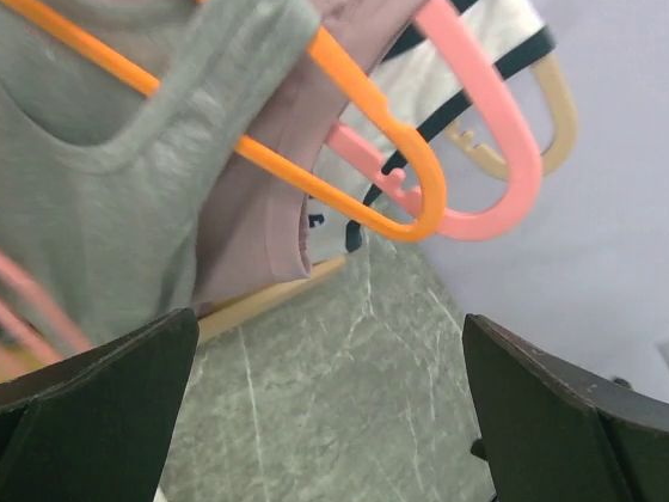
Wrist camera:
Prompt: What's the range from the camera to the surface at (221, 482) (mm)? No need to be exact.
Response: approx. 496 millimetres

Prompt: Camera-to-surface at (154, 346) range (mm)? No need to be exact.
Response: approx. 119 millimetres

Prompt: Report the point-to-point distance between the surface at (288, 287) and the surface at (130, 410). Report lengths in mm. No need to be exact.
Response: approx. 497 millimetres

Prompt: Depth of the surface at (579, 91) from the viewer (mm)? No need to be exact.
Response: approx. 631 millimetres

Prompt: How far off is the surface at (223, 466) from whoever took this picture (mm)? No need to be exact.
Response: approx. 505 millimetres

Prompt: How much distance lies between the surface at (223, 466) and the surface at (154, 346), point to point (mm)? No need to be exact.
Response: approx. 447 millimetres

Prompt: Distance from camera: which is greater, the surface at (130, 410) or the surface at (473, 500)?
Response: the surface at (473, 500)

